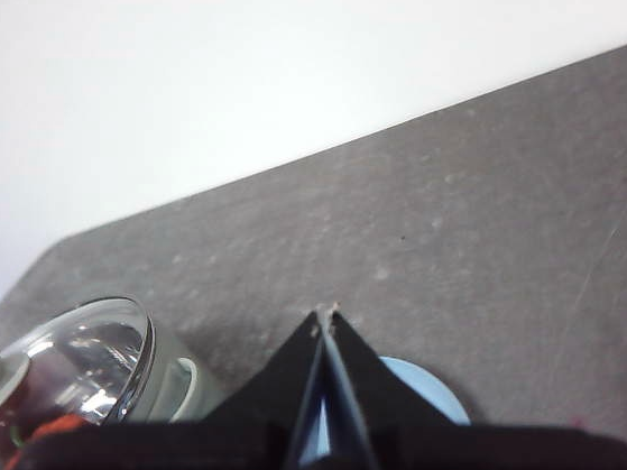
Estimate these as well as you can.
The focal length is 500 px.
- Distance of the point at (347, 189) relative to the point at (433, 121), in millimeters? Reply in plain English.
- The straight-line distance between the point at (433, 121) and the point at (347, 189) is 170 millimeters.
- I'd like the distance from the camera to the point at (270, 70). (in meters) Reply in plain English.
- From the lens, the point at (270, 70) is about 0.778 meters away.
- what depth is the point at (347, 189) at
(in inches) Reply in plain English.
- Looking through the camera, the point at (347, 189) is about 27.8 inches away.
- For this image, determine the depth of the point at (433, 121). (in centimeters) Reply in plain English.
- In this image, the depth of the point at (433, 121) is roughly 74.3 centimeters.
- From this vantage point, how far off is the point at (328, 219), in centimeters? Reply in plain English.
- The point at (328, 219) appears at a camera distance of 67.0 centimeters.
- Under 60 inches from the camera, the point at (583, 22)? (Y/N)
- Y.
